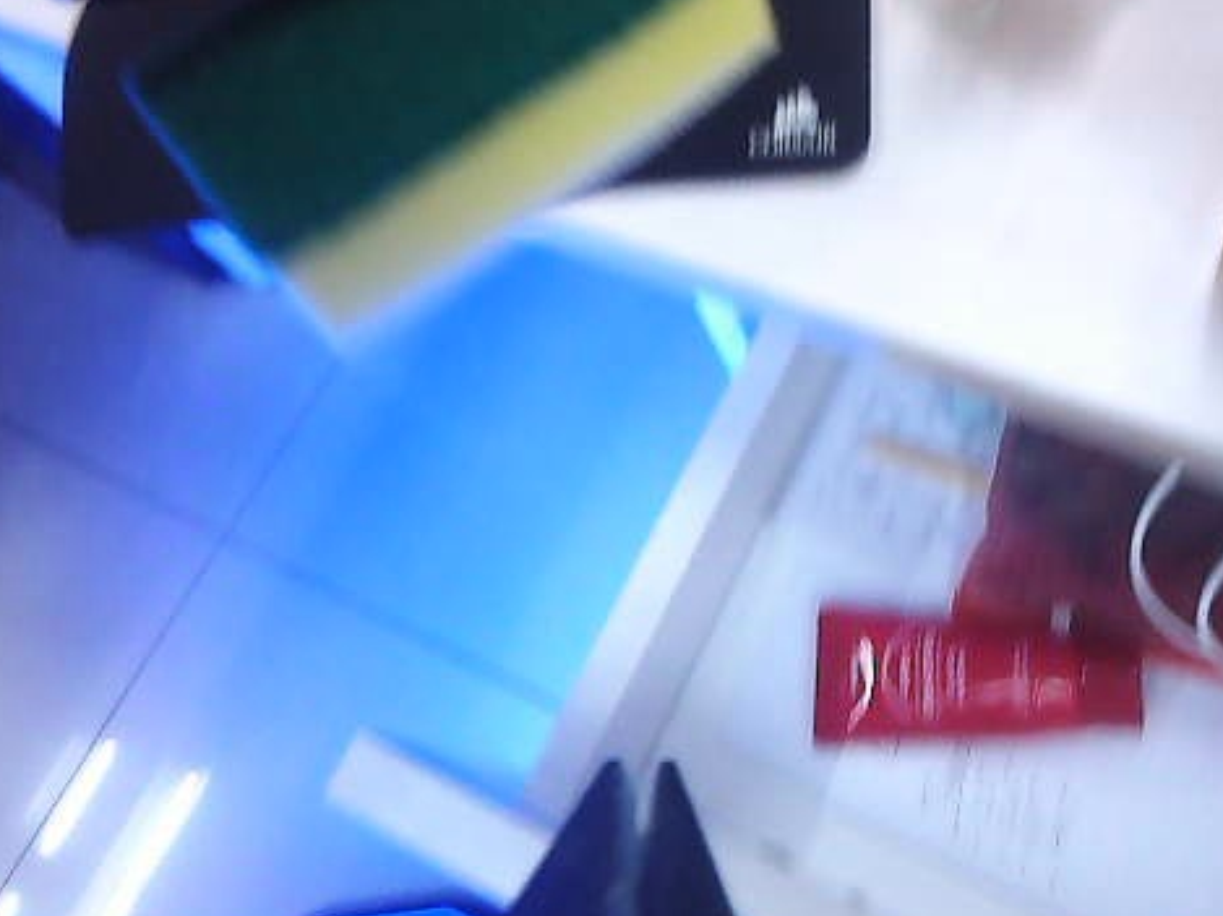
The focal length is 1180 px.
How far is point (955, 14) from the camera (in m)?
0.403
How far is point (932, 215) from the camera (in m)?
0.371
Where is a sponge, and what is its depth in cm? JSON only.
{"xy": [475, 63], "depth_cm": 20.5}
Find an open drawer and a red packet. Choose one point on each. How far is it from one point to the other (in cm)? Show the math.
Open drawer: at (697, 562), depth ≈ 45.0 cm
Red packet: at (979, 677), depth ≈ 44.4 cm
Gap across the image ≈ 11.3 cm
Depth gap = 45.0 - 44.4 = 0.6 cm
Straight-line distance = √(gap across the image² + depth gap²) = √(11.3² + 0.6²) = 11.3 cm
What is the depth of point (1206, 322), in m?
0.339
